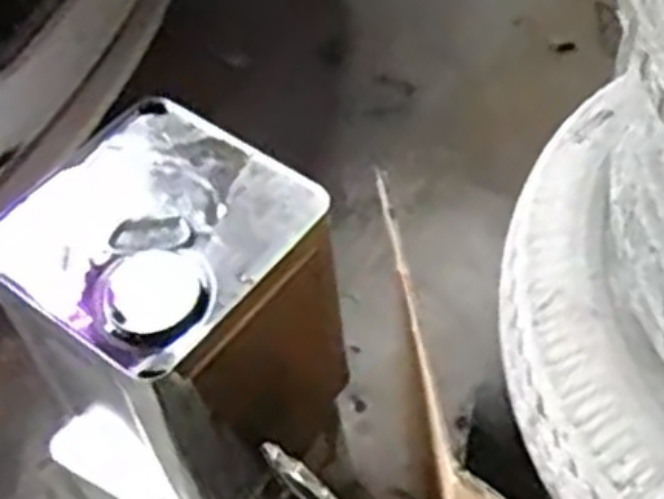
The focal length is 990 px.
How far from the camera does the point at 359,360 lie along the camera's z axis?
60.68 inches

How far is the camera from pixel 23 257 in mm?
924

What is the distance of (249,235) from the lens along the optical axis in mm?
871

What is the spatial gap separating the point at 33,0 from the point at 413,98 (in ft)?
2.55

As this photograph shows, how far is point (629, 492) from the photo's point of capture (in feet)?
2.29

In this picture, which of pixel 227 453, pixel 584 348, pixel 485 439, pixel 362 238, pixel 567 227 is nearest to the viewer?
pixel 584 348

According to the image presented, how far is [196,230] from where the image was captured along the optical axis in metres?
0.87

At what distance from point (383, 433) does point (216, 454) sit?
0.44 meters

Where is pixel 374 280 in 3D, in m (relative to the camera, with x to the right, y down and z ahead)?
(0.069, 0.050, 1.606)

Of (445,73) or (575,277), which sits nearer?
(575,277)

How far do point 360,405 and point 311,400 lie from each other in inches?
15.42

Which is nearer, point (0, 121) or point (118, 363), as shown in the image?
point (118, 363)

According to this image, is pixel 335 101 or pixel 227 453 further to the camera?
pixel 335 101

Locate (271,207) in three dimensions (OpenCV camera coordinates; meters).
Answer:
(-0.054, -0.037, 0.888)

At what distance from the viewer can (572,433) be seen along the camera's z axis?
731 millimetres

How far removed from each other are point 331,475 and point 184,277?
667 mm

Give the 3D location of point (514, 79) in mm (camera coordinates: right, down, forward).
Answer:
(339, -314, 1817)

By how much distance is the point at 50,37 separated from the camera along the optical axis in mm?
1333

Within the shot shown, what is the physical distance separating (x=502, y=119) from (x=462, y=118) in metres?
0.07

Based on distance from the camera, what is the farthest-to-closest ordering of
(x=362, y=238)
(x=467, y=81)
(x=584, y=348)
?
(x=467, y=81) > (x=362, y=238) > (x=584, y=348)

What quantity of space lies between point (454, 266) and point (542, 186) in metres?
0.76

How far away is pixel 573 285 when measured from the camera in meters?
0.78

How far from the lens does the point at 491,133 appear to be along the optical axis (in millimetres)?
1785
